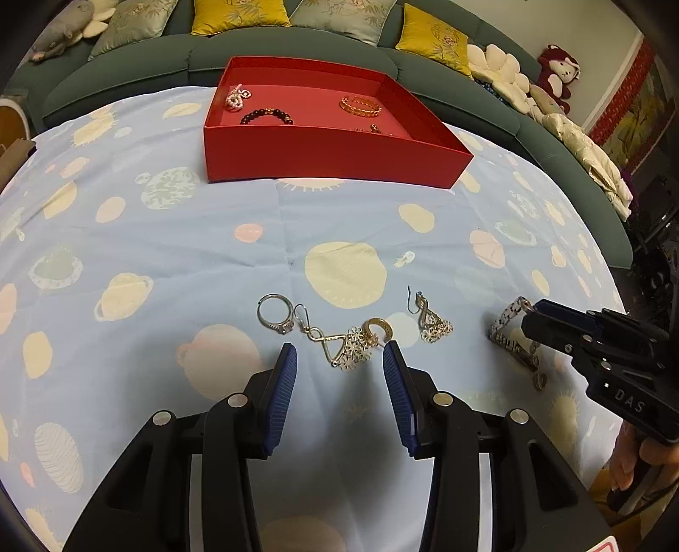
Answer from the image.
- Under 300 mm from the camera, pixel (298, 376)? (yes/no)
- yes
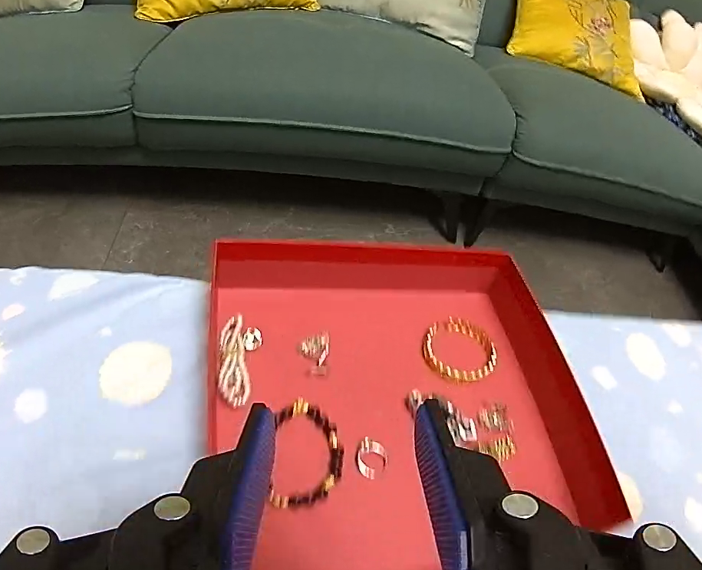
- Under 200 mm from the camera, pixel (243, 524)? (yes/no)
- yes
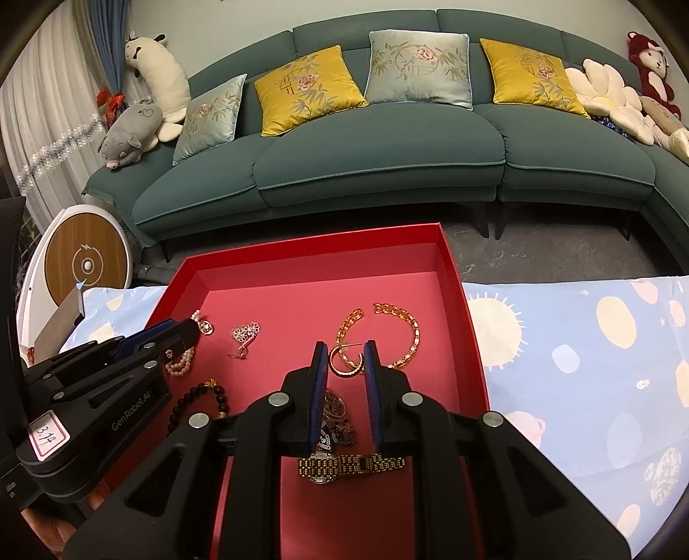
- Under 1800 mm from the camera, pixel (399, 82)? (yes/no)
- yes
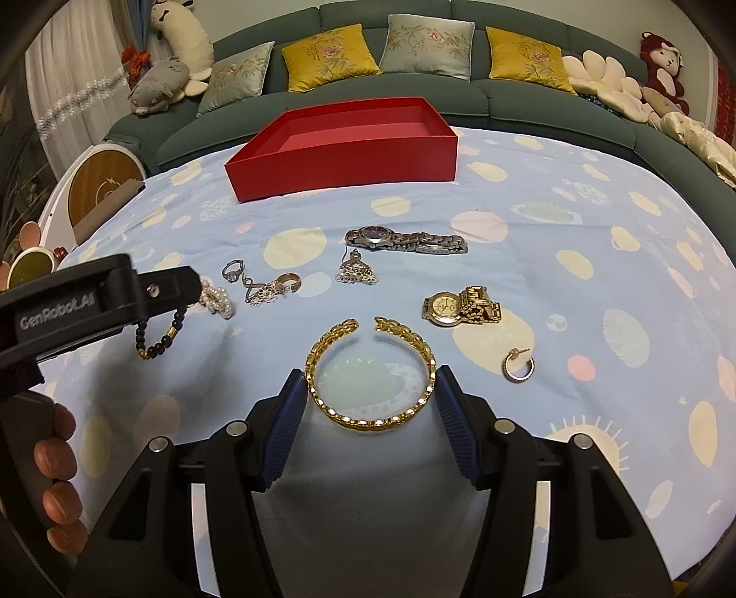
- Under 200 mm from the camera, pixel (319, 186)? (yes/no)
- no
